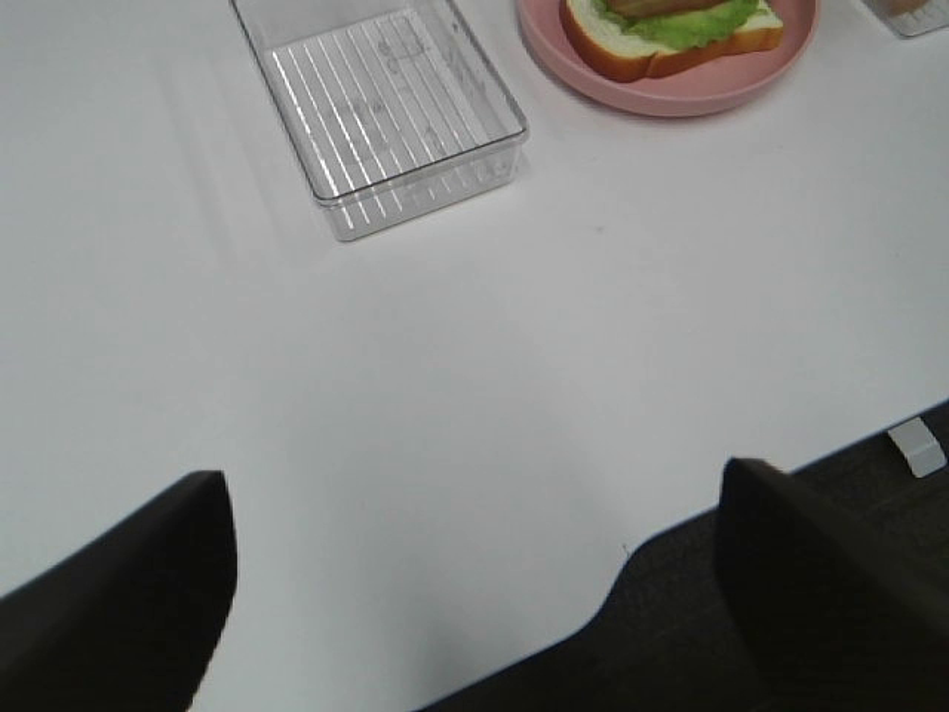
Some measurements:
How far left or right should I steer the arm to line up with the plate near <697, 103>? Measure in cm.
right 15.1

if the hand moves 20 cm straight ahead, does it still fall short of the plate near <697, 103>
Yes

